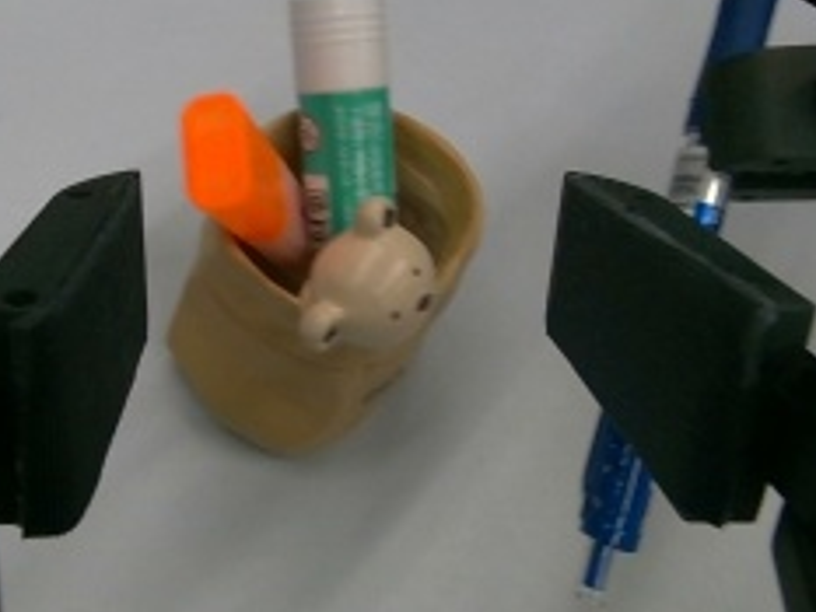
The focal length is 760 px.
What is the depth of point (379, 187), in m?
0.20
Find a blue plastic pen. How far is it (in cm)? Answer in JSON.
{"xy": [618, 480], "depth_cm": 15.3}
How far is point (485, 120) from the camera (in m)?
0.34
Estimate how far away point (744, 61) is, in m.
0.15
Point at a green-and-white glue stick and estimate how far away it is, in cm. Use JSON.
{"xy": [344, 124], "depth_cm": 19.6}
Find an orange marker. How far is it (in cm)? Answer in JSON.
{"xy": [243, 180], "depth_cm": 15.1}
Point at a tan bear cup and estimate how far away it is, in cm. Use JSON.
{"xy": [288, 393], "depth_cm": 20.6}
